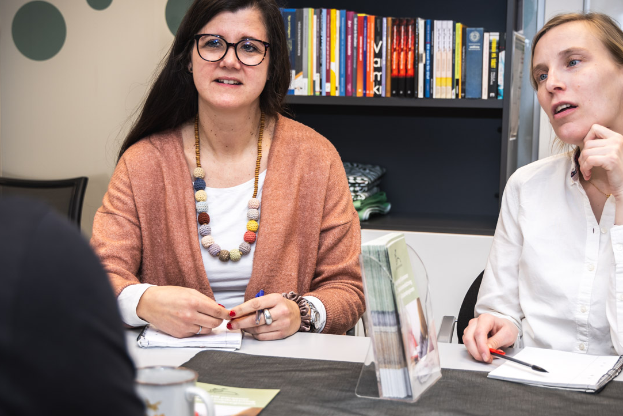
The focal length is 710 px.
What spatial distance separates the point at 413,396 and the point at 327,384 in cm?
15

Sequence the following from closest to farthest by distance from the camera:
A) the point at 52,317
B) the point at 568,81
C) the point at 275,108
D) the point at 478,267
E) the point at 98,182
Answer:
the point at 52,317
the point at 568,81
the point at 275,108
the point at 478,267
the point at 98,182

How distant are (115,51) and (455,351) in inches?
84.1

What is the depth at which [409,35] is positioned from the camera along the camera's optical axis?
269 centimetres

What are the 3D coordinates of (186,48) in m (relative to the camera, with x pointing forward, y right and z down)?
(1.87, -0.33, -0.42)

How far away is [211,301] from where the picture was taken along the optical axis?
4.57 feet

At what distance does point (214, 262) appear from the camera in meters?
1.77

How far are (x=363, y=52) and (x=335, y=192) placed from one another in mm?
1028

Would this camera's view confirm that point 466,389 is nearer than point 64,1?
Yes

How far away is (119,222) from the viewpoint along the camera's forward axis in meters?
1.73

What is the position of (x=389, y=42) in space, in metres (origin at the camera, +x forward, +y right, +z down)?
(2.71, 0.30, -0.63)

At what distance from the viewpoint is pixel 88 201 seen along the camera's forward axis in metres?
3.10

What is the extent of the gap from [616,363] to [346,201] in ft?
2.68

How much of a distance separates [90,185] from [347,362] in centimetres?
208

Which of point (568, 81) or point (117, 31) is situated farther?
point (117, 31)

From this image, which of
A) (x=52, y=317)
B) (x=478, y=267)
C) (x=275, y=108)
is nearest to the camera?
(x=52, y=317)

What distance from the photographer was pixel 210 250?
176 cm

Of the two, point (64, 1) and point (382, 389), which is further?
point (64, 1)

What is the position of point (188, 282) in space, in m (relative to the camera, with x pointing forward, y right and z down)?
(1.75, -0.30, 0.18)

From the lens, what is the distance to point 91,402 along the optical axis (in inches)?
20.7

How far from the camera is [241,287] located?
1791 mm

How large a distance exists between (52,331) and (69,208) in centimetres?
256

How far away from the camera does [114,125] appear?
3024 millimetres
